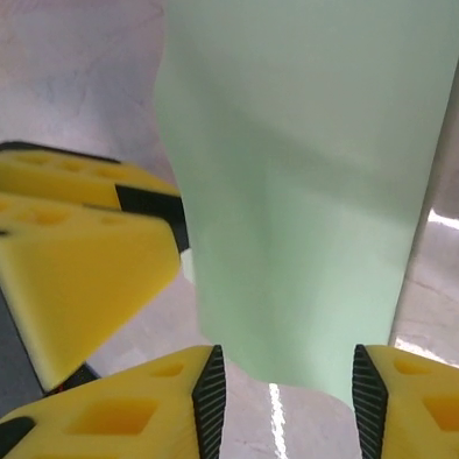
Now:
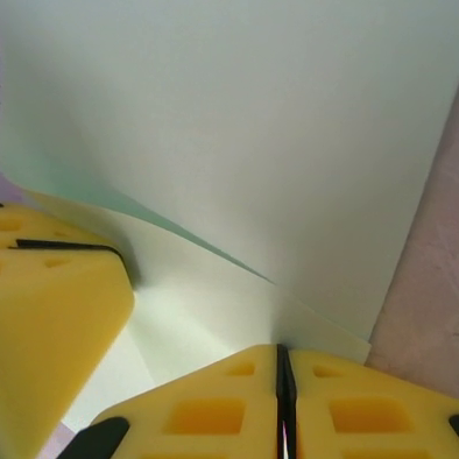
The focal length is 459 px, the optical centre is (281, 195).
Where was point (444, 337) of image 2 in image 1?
out of view
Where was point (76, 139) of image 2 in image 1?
[207, 31]
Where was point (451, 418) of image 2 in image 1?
on the gripper
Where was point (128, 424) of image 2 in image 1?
on the gripper
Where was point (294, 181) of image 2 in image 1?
[366, 16]
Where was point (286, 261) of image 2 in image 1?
[361, 91]
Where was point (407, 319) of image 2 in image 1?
[456, 116]
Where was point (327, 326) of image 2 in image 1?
[395, 143]
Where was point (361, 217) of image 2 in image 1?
[416, 31]
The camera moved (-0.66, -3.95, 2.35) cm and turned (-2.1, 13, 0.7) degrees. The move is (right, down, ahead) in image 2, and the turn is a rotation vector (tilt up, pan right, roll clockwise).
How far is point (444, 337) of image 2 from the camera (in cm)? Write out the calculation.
Match in image 1: out of view, so can't triangulate
Depth ≈ 7.1 cm
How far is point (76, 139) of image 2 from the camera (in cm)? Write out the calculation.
Match in image 1: (207, 31)
Lens distortion: small
Without the rotation = (207, 31) rotated by (2.1, -13, -0.7) degrees = (90, 2)
Shift in y = 2 - 139 = -137 px
Pixels from centre = 2 - 195 = -193 px
Depth = (focal length * move down - pixels from centre * move ahead) / shift = (459 * (-3.95) - (-193) * 2.35) / (-137) = (-1813.05 - (-453.55)) / (-137) = -1359.5 / (-137) = 9.9 cm
